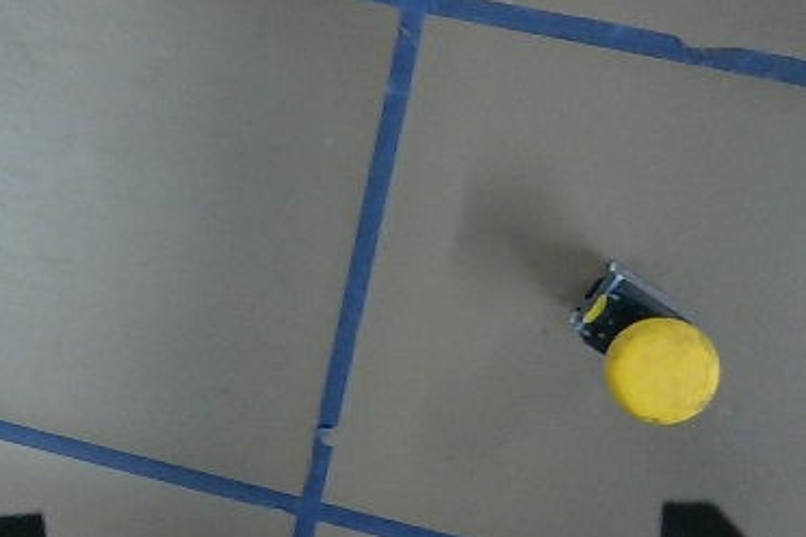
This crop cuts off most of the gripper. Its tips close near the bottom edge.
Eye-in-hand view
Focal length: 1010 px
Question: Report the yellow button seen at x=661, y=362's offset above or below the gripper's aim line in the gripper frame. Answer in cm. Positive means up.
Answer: -2.9

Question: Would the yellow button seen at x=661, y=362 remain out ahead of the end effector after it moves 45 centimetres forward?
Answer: No.

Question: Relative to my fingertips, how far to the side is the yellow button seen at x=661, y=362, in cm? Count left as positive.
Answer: -12.1

